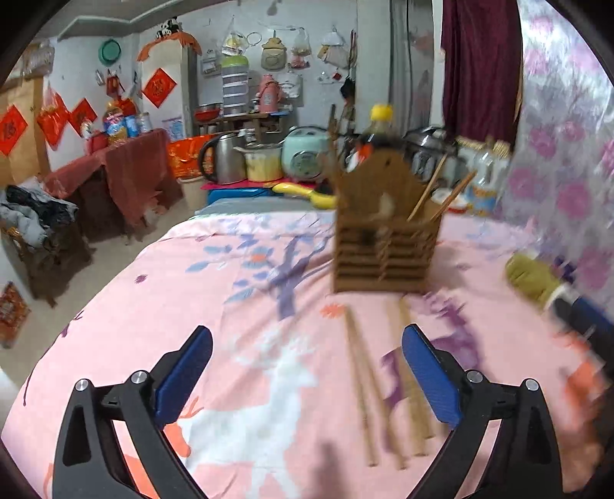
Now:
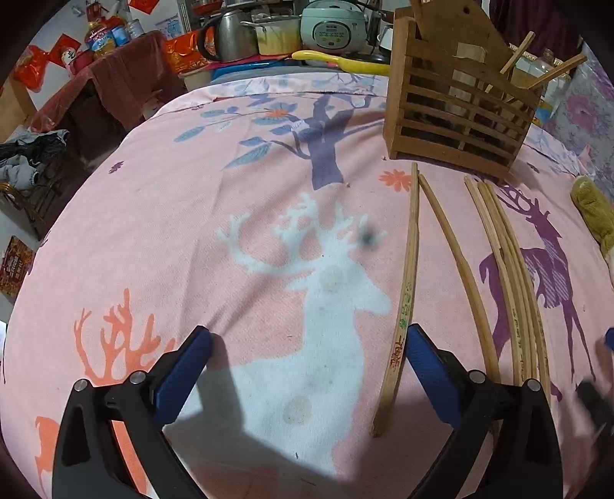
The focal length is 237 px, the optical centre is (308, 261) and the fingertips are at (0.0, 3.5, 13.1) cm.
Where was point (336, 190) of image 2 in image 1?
[291, 322]
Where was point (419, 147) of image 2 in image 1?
[352, 284]
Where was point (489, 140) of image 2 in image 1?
[404, 268]
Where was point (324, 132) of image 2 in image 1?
[289, 278]
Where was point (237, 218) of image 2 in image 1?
[234, 337]
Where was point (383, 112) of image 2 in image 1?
[332, 255]
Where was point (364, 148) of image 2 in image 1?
[314, 288]
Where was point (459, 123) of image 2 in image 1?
[378, 263]
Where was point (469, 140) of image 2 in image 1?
[389, 271]
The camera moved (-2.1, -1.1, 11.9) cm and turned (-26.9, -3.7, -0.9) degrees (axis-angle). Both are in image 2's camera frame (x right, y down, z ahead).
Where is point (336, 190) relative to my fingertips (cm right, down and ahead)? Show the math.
Match in image 1: (291, 322)
Lens distortion: too large to triangulate
Estimated depth: about 16.2 cm
Right of the camera: about 2.0 cm
Down from the camera: about -5.0 cm
From the fingertips = (right, down, depth) - fingertips = (2.0, -5.0, 16.2) - (0.0, 3.5, 13.1) = (2.0, -8.5, 3.1) cm
If I closed now, would that point be between the fingertips? no
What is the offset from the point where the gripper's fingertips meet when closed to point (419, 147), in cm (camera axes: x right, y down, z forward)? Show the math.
Match in image 1: (352, 284)
Lens distortion: too large to triangulate
Estimated depth: about 18.1 cm
Right of the camera: about 10.2 cm
Down from the camera: about -10.4 cm
From the fingertips = (right, down, depth) - fingertips = (10.2, -10.4, 18.1) - (0.0, 3.5, 13.1) = (10.2, -13.9, 5.0) cm
If I closed now, would that point be between the fingertips? no
